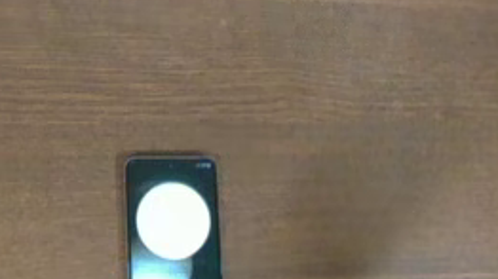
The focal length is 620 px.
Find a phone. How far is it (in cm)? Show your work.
Position in the image: (175, 276)
Opposite edges: (128, 272), (219, 267)
Size in pixels = sqrt((219 - 128)^2 + (272 - 267)^2) = 91 px
Actual size ≈ 6.9 cm
Depth = focal length * actual size / size in pixels = 620 * 6.9 / 91 = 47.0 cm
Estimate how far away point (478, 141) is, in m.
0.548
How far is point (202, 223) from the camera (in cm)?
46.6
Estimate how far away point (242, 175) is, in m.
0.489
